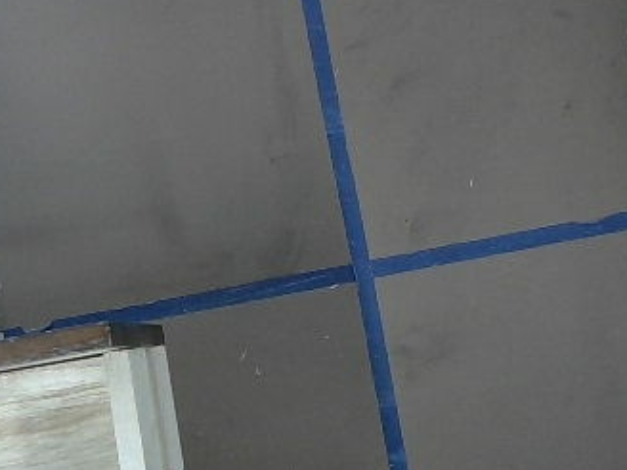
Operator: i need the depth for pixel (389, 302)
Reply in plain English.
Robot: It's roughly 18.9 inches from the lens.
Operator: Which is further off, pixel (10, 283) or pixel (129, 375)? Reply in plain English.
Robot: Pixel (10, 283) lies farther out.
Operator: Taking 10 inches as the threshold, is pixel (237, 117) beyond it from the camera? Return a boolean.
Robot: True
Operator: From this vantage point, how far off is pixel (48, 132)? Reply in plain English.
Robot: 19.3 inches, roughly.
